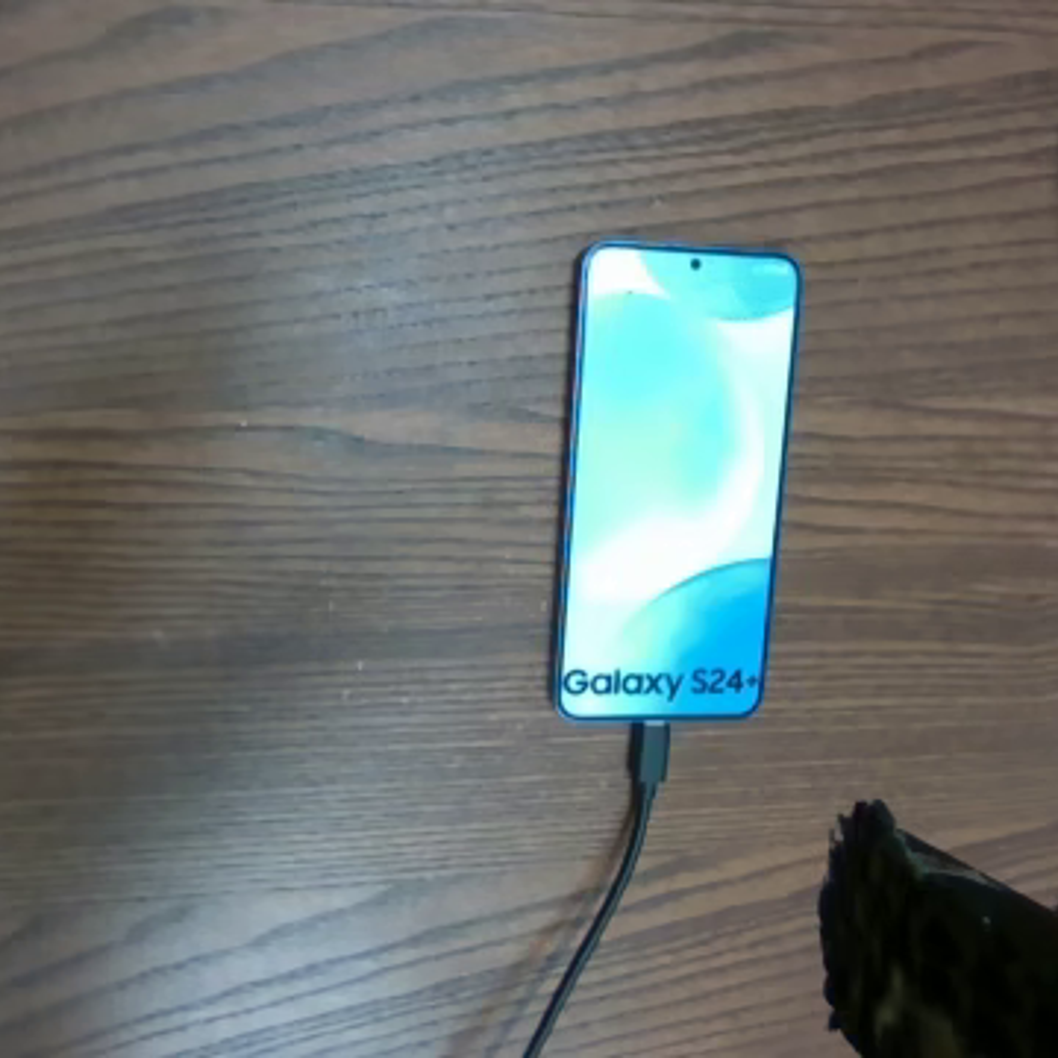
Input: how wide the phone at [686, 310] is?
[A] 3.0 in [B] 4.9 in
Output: [A]
